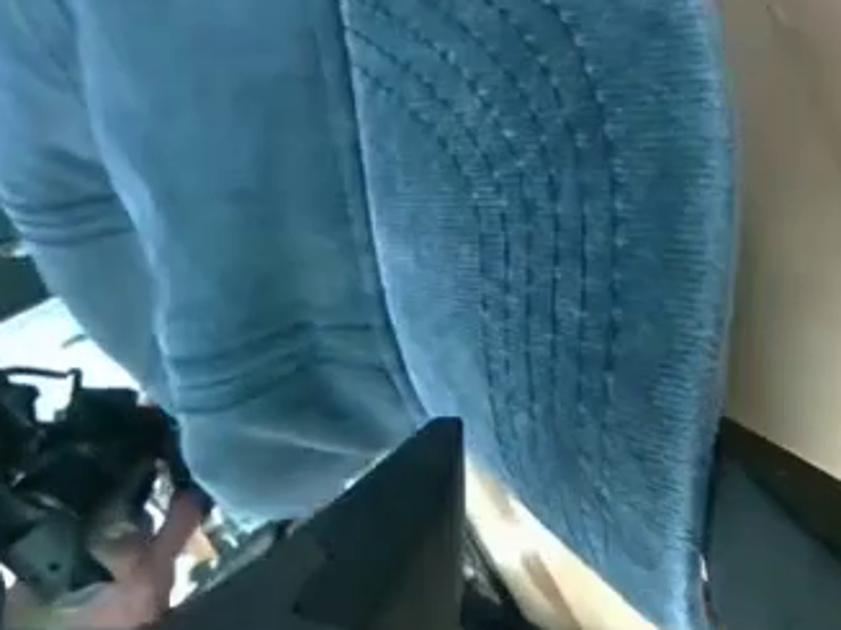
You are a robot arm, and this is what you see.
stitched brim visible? yep
